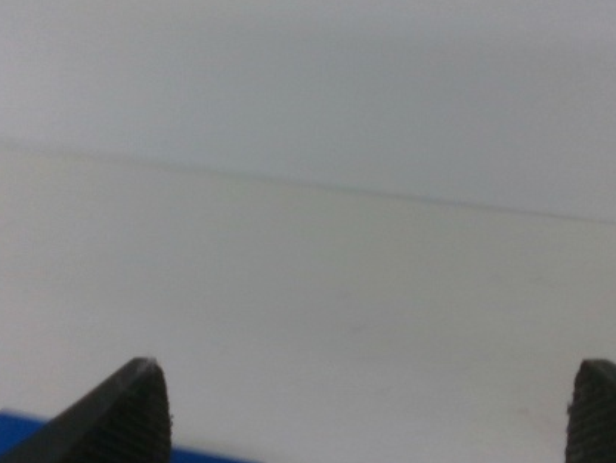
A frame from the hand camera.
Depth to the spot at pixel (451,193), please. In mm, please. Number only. 617
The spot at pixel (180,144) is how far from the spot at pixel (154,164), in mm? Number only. 45
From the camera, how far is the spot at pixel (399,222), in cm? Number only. 60.9
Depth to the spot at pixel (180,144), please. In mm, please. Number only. 667
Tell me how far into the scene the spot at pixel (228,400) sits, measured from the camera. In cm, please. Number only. 47.4
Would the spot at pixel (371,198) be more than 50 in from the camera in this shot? no
